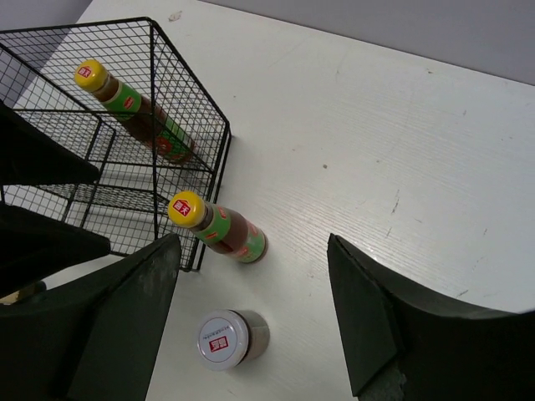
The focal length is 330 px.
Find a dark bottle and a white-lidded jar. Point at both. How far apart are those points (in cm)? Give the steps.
Dark bottle: at (216, 225), depth ≈ 32.6 cm
White-lidded jar: at (232, 337), depth ≈ 34.0 cm
Difference in the image plane ≈ 12.0 cm
Depth difference = 34.0 − 32.6 = 1.4 cm
Distance = √(difference in the image plane² + depth difference²) = √(12.0² + 1.4²) = 12.1 cm
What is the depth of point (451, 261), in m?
0.390
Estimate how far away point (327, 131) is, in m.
0.491
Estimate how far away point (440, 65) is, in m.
0.472
